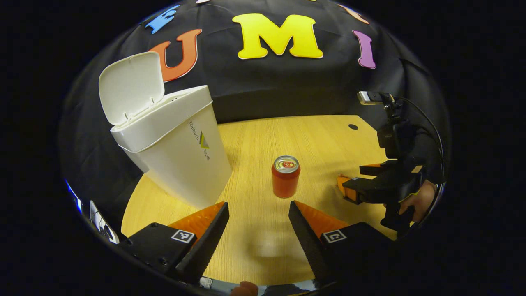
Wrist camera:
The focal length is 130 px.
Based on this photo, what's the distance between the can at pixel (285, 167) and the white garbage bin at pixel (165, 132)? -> 22.3 cm
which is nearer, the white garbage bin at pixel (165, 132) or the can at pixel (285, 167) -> the white garbage bin
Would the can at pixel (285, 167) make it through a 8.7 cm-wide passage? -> yep
